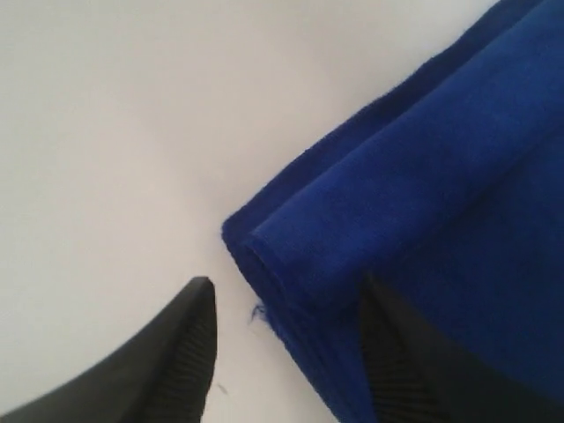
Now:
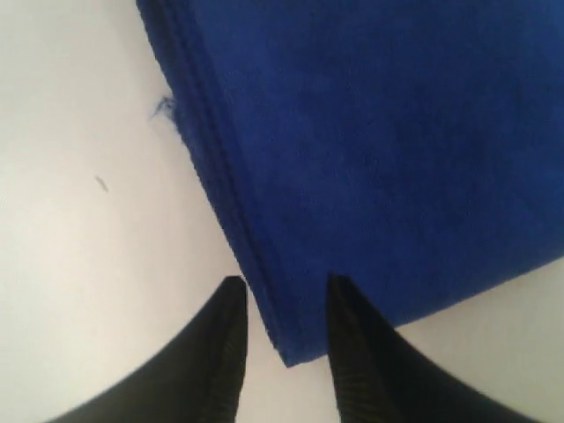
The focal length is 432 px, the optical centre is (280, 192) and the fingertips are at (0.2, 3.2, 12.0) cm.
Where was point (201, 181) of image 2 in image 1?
[299, 365]
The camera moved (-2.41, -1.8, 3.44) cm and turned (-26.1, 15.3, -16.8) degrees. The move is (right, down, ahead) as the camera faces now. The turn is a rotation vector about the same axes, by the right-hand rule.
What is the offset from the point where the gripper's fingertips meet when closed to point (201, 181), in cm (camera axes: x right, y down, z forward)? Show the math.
In image 1: (299, 365)
Lens distortion: small
Without the rotation = (299, 365) rotated by (26.1, -15.3, 16.8) degrees = (163, 145)
Disparity in x = 163 - 201 = -38 px
Pixels from centre = 163 - 280 = -117 px
Depth = (focal length × move right - pixels from centre × move ahead) / disparity = (432 × (-2.41) - (-117) × 3.44) / (-38) = (-1041.12 - (-402.48)) / (-38) = -638.64 / (-38) = 16.8 cm
Right of the camera = (x - centre x) × depth / focal length = (201 - 280) × 16.8 / 432 = -3.1 cm
Down from the camera = (y - centre y) × depth / focal length = (181 - 192) × 16.8 / 432 = -0.4 cm
From the fingertips = (right, down, depth) - fingertips = (-3.1, -0.4, 16.8) - (0.2, 3.2, 12.0) = (-3.3, -3.6, 4.8) cm
Between the fingers? no
